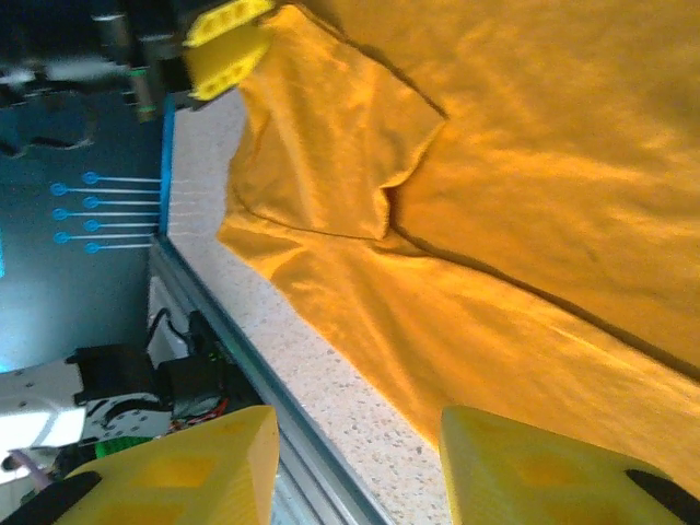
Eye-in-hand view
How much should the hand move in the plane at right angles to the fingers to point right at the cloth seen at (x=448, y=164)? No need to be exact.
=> 2 inches to the right, 1 inch up.
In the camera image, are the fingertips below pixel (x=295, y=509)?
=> No.
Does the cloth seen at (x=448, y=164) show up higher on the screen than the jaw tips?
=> Yes.
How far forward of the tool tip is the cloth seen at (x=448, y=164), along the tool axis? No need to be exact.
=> 6 inches.
